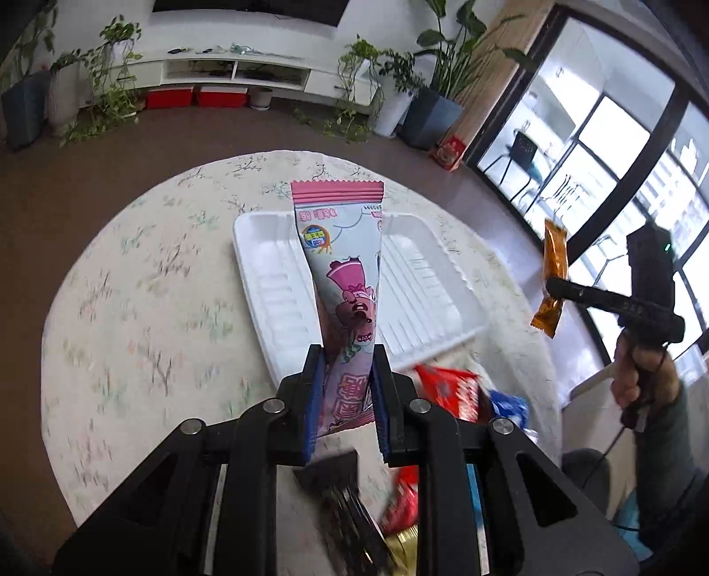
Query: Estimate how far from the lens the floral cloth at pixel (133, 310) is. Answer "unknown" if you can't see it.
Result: ~0.211 metres.
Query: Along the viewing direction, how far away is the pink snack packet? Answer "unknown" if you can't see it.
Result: ~0.108 metres.
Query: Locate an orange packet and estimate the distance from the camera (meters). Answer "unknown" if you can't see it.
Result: (554, 270), 0.217 metres
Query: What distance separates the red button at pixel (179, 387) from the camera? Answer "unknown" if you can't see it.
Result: unknown
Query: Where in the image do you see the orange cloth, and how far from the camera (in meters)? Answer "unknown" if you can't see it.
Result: unknown
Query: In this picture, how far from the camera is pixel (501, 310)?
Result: ~0.407 metres.
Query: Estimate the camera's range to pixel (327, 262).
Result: ~0.107 metres.
